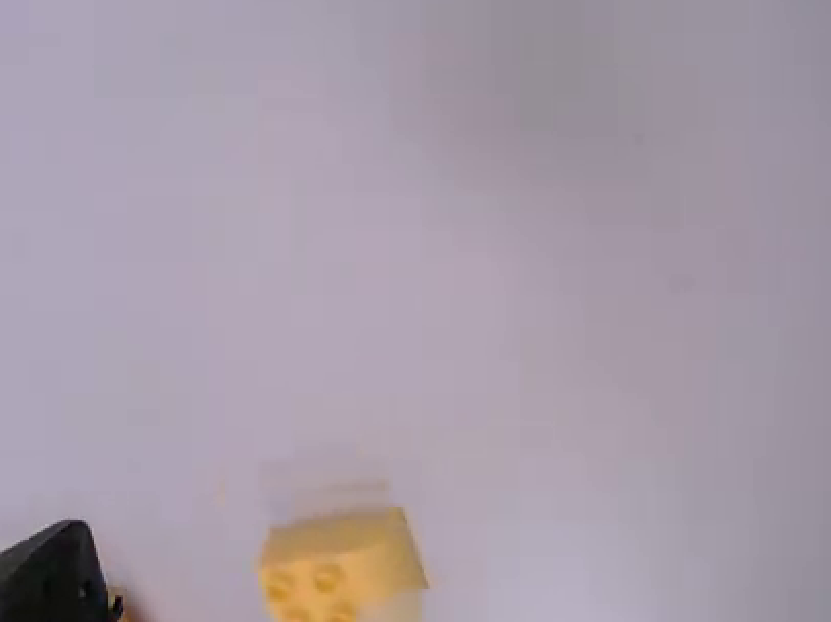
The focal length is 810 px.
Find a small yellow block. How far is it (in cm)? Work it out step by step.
Location: (334, 569)
Edge pixels: (264, 594), (416, 553)
Size in pixels = √((416 - 264)² + (594 - 553)²) = 157 px
True size ≈ 5.0 cm
Distance from the camera = focal length × true size / size in pixels = 810 × 5.0 / 157 = 25.8 cm
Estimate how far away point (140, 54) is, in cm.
22.0
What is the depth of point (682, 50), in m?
0.212
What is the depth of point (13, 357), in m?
0.254
